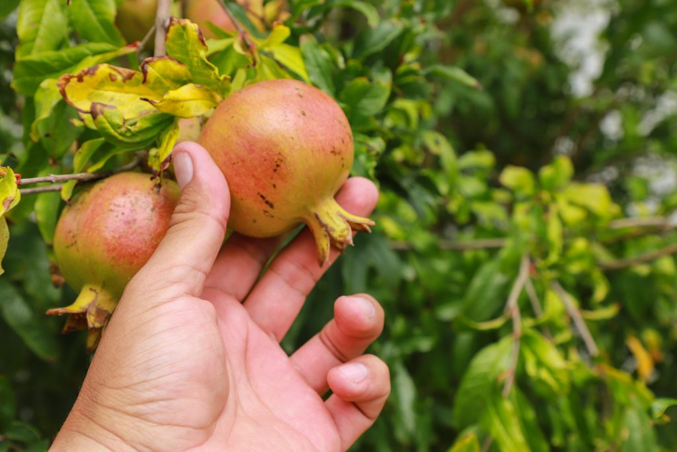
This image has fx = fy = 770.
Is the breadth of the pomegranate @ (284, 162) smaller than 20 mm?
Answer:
no
